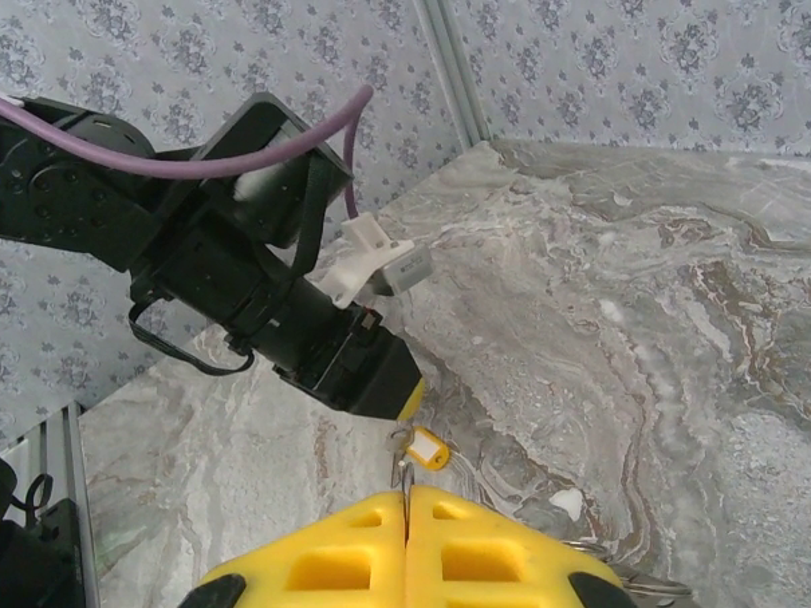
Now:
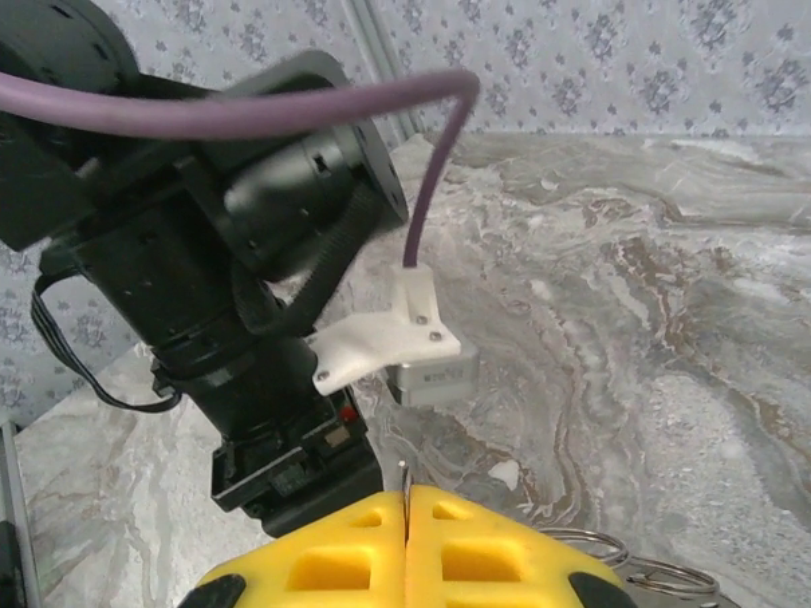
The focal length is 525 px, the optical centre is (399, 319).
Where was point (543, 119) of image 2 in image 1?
[617, 132]
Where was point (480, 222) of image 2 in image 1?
[547, 236]
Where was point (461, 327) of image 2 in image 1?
[523, 343]
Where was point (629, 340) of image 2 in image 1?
[707, 372]
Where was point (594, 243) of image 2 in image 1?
[671, 264]
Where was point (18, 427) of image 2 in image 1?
[82, 408]
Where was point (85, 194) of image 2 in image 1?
moved
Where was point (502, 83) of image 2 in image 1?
[575, 93]
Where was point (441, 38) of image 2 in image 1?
[515, 45]
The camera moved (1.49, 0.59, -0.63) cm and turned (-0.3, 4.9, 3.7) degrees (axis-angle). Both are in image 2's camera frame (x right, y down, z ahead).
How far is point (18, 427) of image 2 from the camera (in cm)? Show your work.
In image 1: (82, 408)
Lens distortion: small
With the camera's turn undone = (82, 408) rotated by (0.3, -4.9, -3.7) degrees = (25, 433)
Disparity in x = 25 - 18 = 7 px, too small to triangulate
Estimated depth ~ 66.2 cm
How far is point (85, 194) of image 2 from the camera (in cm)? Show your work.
In image 1: it moved, so can't triangulate
Estimated depth ~ 16.3 cm
